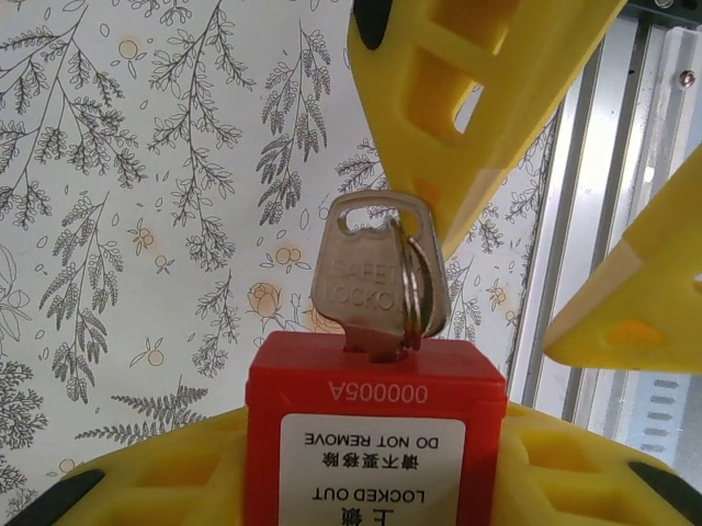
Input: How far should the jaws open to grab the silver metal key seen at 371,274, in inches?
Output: 0.9 in.
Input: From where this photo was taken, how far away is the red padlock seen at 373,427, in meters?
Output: 0.061 m.
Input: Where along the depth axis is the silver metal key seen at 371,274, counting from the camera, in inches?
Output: 2.6 in.
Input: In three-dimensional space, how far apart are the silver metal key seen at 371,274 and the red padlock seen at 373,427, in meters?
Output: 0.023 m.
